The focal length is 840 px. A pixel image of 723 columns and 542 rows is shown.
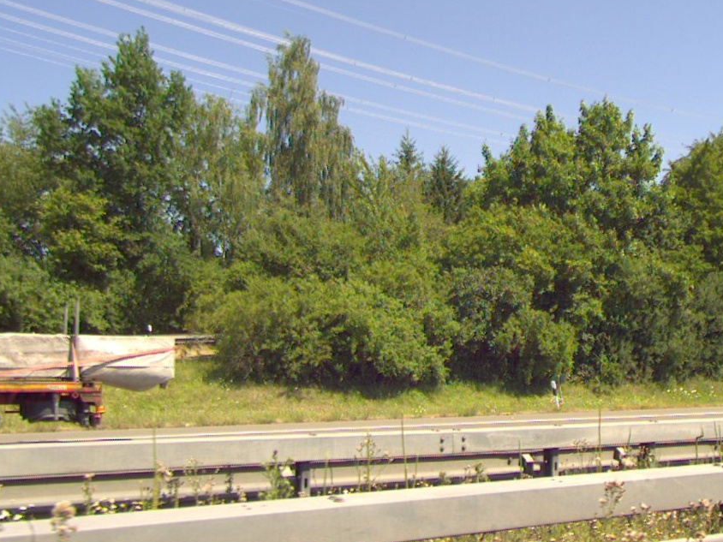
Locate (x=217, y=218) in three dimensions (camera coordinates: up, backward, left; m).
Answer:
(2.84, -49.94, 8.27)

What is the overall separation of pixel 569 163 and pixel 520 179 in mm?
2358

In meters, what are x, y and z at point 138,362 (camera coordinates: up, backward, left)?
(-1.60, -15.44, 3.98)

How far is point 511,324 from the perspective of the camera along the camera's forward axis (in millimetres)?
30739

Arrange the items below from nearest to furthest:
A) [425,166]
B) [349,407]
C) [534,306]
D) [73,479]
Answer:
[73,479] < [349,407] < [534,306] < [425,166]

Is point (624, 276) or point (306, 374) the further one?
point (624, 276)

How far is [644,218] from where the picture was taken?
3839cm

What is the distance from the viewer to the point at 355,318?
28401 mm

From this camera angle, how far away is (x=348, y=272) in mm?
31907

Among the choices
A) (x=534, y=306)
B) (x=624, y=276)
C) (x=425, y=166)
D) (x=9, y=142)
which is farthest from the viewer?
(x=425, y=166)

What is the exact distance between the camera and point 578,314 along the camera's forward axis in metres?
32.9

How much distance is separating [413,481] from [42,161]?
4846 cm

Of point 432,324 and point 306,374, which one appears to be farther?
point 432,324

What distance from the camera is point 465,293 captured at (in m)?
31.1

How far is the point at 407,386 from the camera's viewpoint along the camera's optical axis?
29.4 meters

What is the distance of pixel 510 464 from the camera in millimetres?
6389

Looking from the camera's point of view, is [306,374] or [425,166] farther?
[425,166]

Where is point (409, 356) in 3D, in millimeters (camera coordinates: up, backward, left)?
(-2847, -28943, -1655)

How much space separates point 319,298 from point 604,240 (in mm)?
13419

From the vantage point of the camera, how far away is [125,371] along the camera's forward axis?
50.5 feet

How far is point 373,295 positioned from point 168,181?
85.7 ft

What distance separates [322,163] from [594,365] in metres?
24.0

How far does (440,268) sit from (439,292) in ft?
8.96
